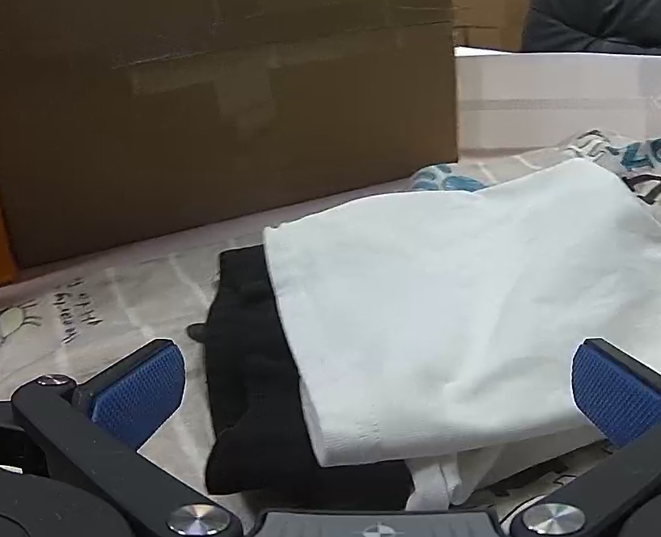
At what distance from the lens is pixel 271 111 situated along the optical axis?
0.475 meters

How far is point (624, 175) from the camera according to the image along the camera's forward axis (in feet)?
1.335

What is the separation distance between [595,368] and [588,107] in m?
0.532

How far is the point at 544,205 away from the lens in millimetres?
343

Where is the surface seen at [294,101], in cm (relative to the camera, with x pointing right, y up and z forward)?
(-3.0, 13.6, 47.9)

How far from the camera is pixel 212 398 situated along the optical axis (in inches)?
9.97

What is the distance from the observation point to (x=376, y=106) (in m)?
0.508

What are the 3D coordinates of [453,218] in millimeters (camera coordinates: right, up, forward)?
(73, 29, 351)

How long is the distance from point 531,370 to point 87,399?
160 millimetres

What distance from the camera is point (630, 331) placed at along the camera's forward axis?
0.779ft

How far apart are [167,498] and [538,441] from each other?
0.164 meters

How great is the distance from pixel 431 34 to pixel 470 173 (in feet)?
0.431

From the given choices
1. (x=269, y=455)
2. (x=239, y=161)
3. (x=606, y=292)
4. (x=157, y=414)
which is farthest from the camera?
(x=239, y=161)

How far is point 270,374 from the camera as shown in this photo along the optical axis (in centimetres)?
25.5

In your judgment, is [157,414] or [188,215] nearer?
[157,414]

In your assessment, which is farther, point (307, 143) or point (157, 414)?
point (307, 143)

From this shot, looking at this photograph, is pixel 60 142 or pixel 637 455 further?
pixel 60 142

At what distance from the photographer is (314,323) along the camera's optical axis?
0.264 m

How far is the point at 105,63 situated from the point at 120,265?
15.1cm

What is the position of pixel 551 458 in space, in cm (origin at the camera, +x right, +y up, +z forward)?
(8.0, -7.2, 20.5)

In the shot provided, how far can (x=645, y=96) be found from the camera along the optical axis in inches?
21.88

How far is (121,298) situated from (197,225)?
0.422 feet

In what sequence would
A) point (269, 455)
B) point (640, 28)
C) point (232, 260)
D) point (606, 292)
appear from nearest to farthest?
point (269, 455), point (606, 292), point (232, 260), point (640, 28)
